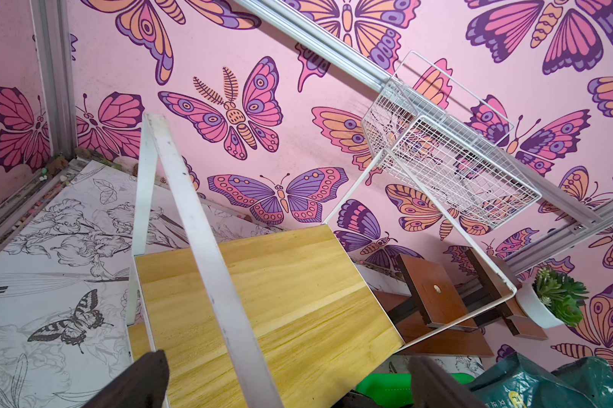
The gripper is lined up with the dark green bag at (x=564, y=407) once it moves 0.260m to the right and 0.165m down.
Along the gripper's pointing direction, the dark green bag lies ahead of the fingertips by 0.079m.
